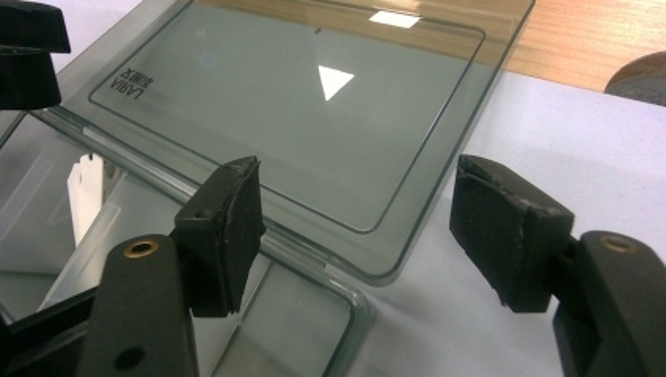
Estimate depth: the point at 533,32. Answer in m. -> It's 0.161 m away.
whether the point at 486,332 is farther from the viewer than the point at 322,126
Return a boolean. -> False
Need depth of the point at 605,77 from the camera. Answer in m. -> About 0.145 m from the camera.
